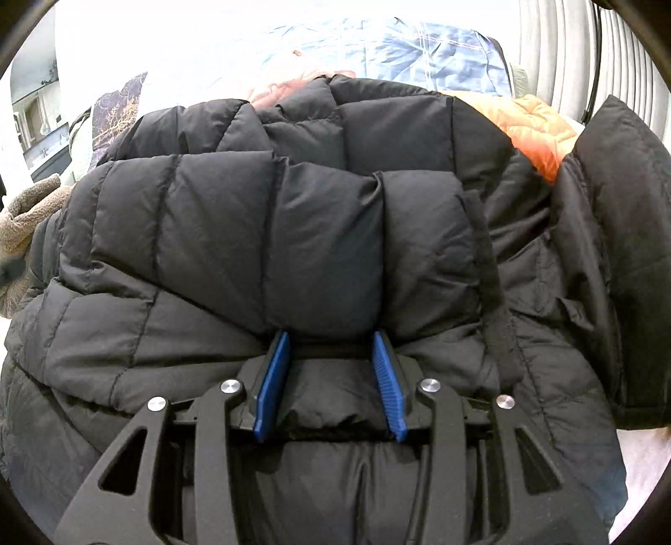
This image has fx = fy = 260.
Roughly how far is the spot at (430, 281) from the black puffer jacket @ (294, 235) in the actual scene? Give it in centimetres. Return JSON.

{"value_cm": 5.8}

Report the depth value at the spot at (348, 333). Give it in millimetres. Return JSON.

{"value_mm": 106}

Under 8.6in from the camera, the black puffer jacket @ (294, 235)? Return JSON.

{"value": true}

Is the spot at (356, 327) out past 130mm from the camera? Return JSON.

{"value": false}

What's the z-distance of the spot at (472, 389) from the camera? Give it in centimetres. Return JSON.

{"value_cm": 8.1}

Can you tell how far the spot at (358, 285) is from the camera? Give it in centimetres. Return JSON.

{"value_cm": 10.3}

